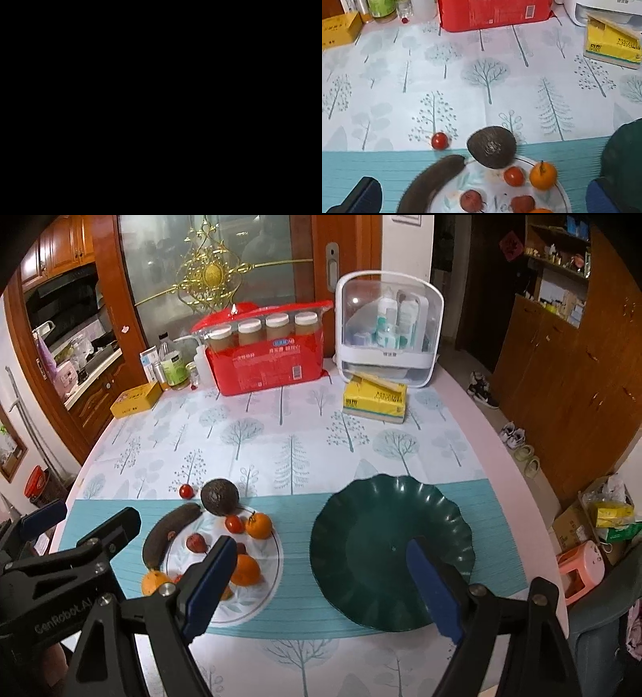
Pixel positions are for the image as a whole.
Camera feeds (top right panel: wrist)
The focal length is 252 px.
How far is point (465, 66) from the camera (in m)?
0.51
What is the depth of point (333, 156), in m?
0.38
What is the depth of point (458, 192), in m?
0.34
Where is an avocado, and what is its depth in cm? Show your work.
Pixel: (492, 146)
Edge pixels: (473, 157), (514, 137)
Size in pixels = sqrt((514 - 473)^2 + (157 - 137)^2) = 46 px
True size ≈ 6.2 cm
Depth = focal length * true size / size in pixels = 252 * 6.2 / 46 = 34.0 cm
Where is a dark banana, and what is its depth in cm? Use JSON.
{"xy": [426, 192], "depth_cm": 31.9}
